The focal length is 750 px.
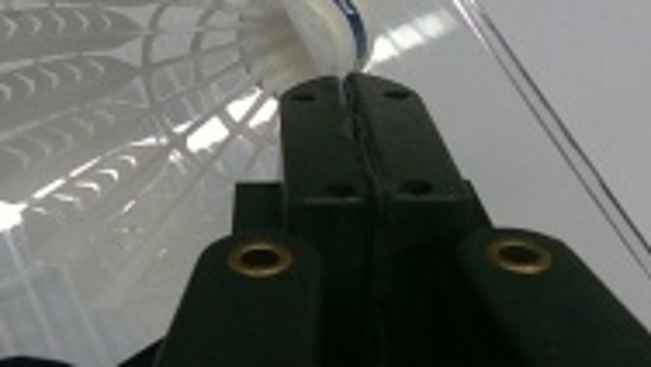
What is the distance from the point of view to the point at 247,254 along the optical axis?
8.1cm

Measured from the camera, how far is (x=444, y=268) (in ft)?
0.272

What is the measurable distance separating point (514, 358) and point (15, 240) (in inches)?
6.84

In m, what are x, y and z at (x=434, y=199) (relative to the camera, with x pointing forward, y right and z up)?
(0.086, 0.012, -0.002)

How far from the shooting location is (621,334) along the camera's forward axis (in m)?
0.068

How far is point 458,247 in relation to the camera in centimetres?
8.2

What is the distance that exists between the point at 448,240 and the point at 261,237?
22 millimetres

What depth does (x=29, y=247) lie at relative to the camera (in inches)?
8.11

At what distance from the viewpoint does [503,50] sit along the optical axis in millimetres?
252

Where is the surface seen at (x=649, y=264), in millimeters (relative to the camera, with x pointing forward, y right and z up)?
(232, 98, -25)

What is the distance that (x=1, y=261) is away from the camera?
0.669ft

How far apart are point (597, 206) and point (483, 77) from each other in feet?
0.177

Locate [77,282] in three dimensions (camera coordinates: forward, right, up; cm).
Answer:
(20.4, -6.8, -2.7)

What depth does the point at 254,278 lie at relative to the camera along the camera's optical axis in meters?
0.076

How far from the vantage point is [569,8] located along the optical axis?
261 millimetres
